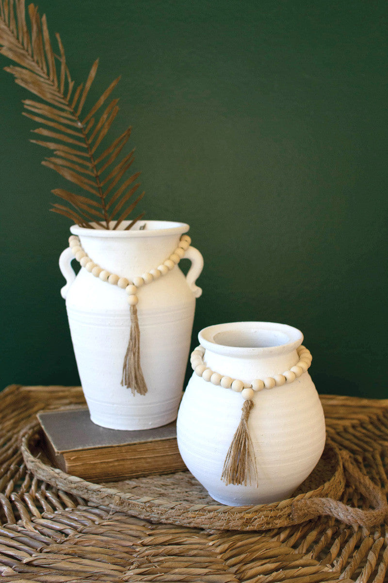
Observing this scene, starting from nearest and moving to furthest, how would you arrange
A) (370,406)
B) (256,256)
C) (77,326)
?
(77,326)
(370,406)
(256,256)

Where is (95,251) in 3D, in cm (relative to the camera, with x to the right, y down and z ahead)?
(-17, -7, 97)

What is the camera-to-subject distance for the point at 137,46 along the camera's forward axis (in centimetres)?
133

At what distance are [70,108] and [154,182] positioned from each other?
457 mm

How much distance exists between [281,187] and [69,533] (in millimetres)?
921

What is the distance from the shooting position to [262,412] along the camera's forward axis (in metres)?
0.75

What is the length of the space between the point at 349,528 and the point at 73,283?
0.60 meters

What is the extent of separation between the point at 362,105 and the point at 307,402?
837 mm

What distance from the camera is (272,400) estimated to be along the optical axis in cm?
76

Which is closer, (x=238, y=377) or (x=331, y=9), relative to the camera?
(x=238, y=377)

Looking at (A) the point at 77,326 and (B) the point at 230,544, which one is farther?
(A) the point at 77,326

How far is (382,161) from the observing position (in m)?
1.36

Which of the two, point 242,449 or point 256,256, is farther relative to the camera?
point 256,256

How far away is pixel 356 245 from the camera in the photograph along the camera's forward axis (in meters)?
1.40

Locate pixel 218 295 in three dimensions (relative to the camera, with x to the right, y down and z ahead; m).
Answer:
(0.06, 0.01, 1.45)

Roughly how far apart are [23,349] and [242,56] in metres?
0.90

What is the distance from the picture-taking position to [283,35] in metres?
1.32

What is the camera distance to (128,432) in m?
1.00

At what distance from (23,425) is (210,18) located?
99 centimetres

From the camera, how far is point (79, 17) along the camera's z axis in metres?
1.32

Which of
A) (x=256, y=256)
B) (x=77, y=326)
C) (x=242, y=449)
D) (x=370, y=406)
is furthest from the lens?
(x=256, y=256)

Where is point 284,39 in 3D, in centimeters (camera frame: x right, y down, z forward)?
(21, -58, 132)

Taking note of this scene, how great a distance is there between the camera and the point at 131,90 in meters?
1.35
